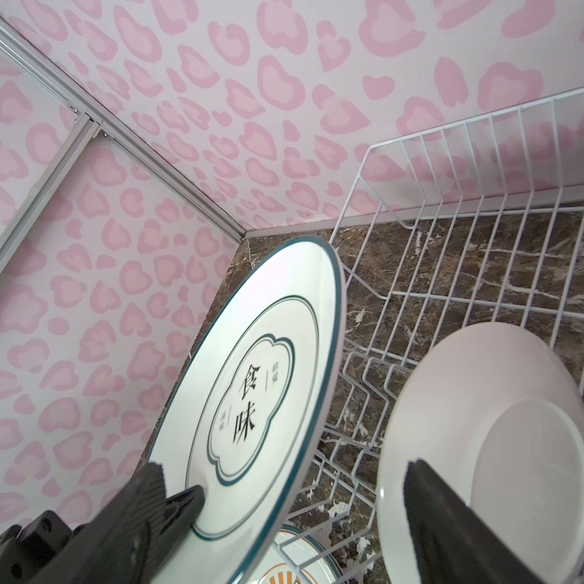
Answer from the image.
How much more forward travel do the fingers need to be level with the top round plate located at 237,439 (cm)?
7.1 centimeters.

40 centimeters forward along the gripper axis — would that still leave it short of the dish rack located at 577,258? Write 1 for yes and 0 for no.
0

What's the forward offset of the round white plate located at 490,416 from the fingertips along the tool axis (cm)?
8.8 centimeters.

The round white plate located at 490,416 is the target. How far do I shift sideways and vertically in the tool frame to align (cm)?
12.9 centimeters to the right and 6.7 centimeters down.

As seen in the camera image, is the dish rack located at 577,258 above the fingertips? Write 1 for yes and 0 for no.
1.

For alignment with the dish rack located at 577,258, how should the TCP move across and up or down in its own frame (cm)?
30.0 centimeters to the right and 3.1 centimeters down.

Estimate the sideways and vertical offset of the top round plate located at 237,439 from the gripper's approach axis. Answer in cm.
2.6 centimeters to the left and 6.6 centimeters down.

